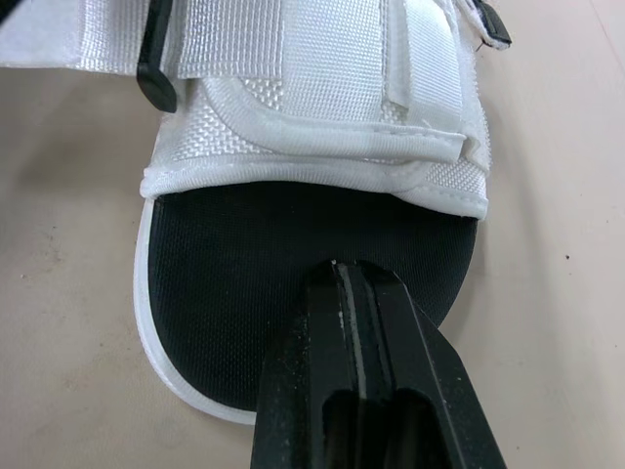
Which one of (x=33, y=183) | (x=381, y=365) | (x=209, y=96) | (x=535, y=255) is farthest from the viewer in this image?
(x=535, y=255)

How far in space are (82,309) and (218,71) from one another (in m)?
0.070

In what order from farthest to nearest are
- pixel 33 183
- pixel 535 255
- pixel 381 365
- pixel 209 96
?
pixel 535 255 → pixel 33 183 → pixel 209 96 → pixel 381 365

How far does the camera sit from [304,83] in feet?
0.282

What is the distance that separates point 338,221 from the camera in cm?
10.0

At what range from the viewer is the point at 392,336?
0.062 metres

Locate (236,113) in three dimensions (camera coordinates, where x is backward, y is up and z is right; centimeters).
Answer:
(-8.4, 2.7, -1.7)

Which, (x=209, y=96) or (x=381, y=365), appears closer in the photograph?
(x=381, y=365)

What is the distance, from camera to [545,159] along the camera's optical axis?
19.1cm

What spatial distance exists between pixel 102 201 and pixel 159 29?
0.172 ft

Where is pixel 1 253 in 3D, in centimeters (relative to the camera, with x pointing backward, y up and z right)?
(-9.9, -0.4, -8.2)

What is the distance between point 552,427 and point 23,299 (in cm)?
16.6

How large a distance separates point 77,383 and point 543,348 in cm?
15.2

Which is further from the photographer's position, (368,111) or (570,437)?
(570,437)

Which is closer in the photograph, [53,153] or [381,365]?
[381,365]

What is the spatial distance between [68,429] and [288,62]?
9.9 cm

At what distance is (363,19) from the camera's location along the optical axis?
0.093 meters

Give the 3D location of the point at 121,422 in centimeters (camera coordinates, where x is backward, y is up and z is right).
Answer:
(-9.2, -4.5, -4.7)

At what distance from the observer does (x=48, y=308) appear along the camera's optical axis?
9.7cm

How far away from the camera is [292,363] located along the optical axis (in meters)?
0.062

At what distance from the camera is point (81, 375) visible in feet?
0.307

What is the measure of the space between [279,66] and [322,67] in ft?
0.033

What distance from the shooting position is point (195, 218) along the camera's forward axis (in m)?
0.092
